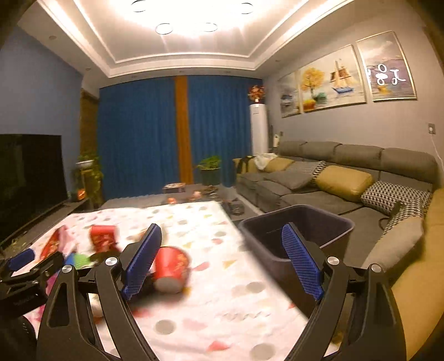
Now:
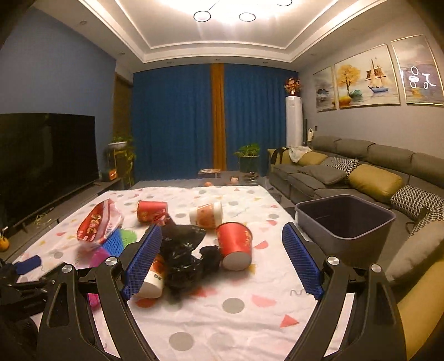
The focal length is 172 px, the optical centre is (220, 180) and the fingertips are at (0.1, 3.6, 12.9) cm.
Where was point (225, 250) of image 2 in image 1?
[156, 275]
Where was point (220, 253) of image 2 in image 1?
[151, 278]
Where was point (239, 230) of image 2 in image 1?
[171, 255]
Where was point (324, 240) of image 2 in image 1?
[266, 260]
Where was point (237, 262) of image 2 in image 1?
[170, 286]
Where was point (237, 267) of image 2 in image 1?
[172, 290]
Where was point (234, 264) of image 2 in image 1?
[167, 288]
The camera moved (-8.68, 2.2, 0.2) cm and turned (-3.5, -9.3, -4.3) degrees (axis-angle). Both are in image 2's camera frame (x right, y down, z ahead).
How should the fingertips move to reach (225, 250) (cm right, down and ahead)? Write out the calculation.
Same point in image 1: (156, 275)
Lens distortion: too large to triangulate
Depth by eye ≈ 27.2 cm
Right of the camera ≈ 0.7 cm
Down from the camera ≈ 11.7 cm
From the fingertips = (right, down, depth) - fingertips = (0.7, 11.7, 27.2) - (0.1, 3.6, 12.9) = (0.6, 8.1, 14.3) cm
Between the fingers? no
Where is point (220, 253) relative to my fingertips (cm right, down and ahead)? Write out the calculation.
Same point in image 1: (151, 278)
Lens distortion: too large to triangulate
Depth by eye ≈ 26.9 cm
Right of the camera ≈ -0.1 cm
Down from the camera ≈ 12.2 cm
From the fingertips = (right, down, depth) - fingertips = (-0.1, 12.2, 26.9) - (0.1, 3.6, 12.9) = (-0.2, 8.6, 14.0) cm
Between the fingers? no
